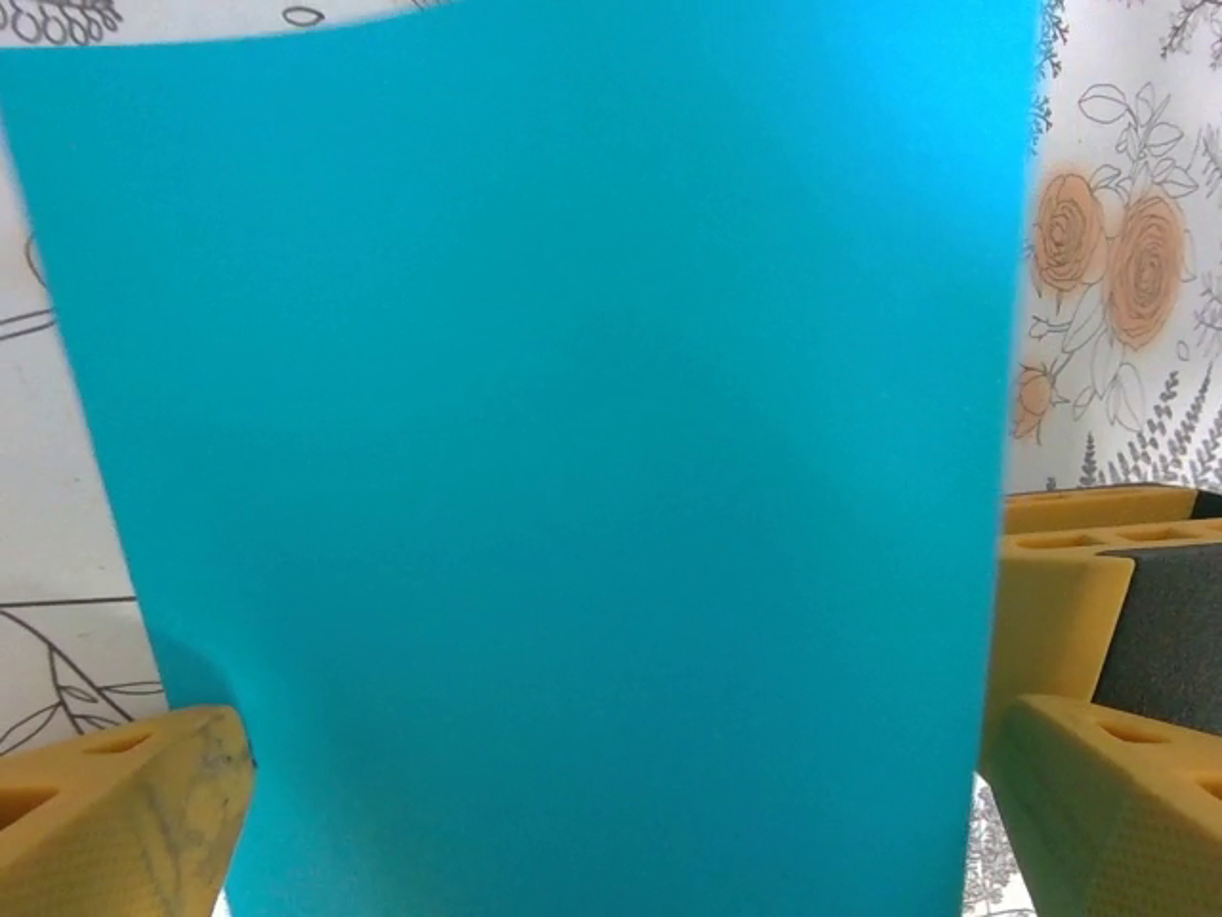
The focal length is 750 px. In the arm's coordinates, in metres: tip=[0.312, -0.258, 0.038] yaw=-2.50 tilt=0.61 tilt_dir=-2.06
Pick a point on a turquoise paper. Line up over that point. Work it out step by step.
Turquoise paper: pixel (537, 352)
Spot straight below the gripper: (579, 705)
Offset right in the image ≈ -0.003 m
Offset up in the image ≈ 0.047 m
Image right, in the arm's axes = (cos(yaw), sin(yaw)) = (cos(-2.50), sin(-2.50)) = (-0.801, -0.598)
Image up, in the arm's axes = (-sin(yaw), cos(yaw)) = (0.598, -0.801)
Move = offset right * image right + offset up * image up = -0.003 * (-0.801, -0.598) + 0.047 * (0.598, -0.801) = (0.031, -0.036) m
Goal = tip + move = (0.312, -0.258) + (0.031, -0.036) = (0.343, -0.294) m
Length of the move = sqrt(0.031^2 + (-0.036)^2) = 0.048 m
Lined up already (within 0.02 m)? 0.048 >= 0.02, so no
